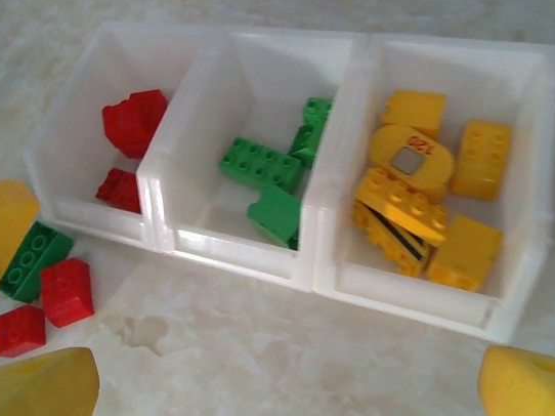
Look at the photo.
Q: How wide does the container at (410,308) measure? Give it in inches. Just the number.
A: 7.3
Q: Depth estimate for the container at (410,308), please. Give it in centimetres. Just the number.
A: 24.5
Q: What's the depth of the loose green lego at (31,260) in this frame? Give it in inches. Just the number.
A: 13.6
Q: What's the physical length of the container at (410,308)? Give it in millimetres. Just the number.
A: 360
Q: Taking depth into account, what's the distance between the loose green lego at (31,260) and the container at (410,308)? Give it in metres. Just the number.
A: 0.313
